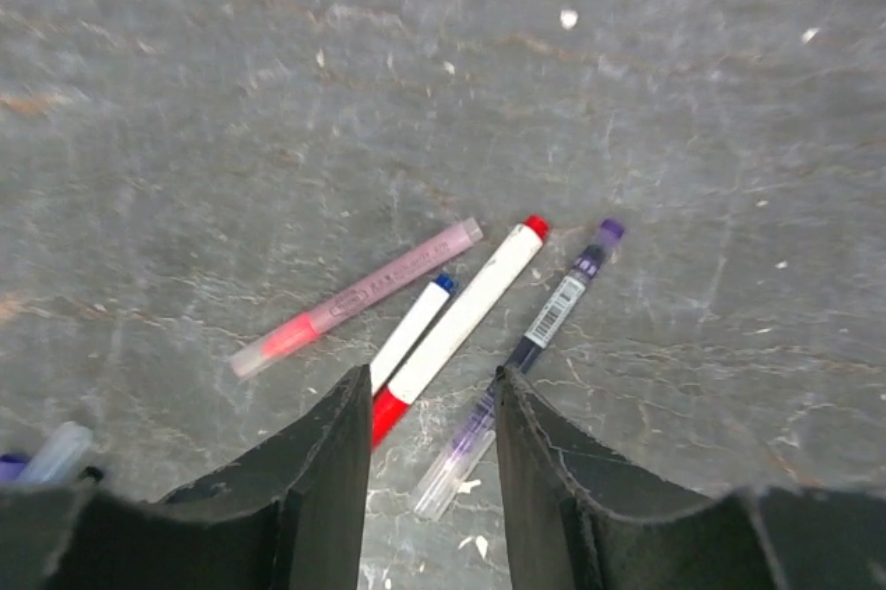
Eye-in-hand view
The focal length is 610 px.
Depth-wise, along the approach, the purple pen at pixel [454, 465] lies in front of the fingers by 0.023 m.
Measured against the claw, the red cap at pixel [392, 406] lies left.
Compared with the jaws, the pink pen at pixel [302, 329] is off to the left.
To line the gripper up with the purple pen at pixel [454, 465], it needs to move 0.007 m right.
